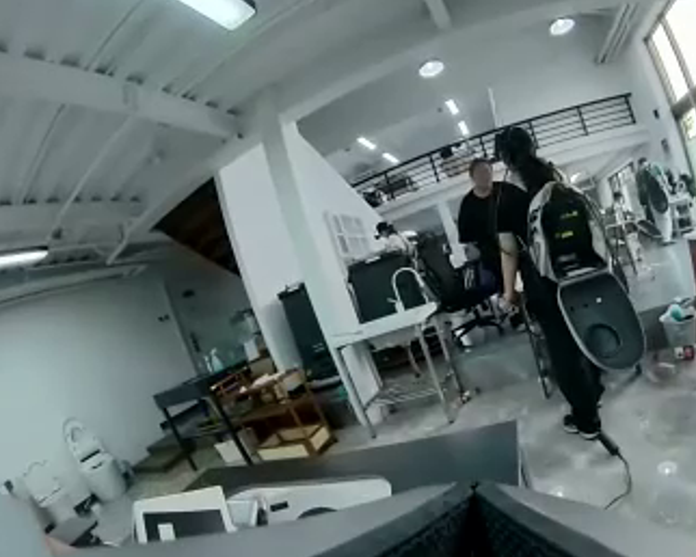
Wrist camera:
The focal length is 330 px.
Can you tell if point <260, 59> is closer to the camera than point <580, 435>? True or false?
false

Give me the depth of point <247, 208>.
It's 3.58 metres away.

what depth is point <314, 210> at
Looks like 2.88 metres.

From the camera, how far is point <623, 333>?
The camera is 1.00 metres from point <623, 333>.

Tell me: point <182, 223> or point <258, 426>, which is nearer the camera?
Going with point <258, 426>.

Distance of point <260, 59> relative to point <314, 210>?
Looks like 1.24 metres.

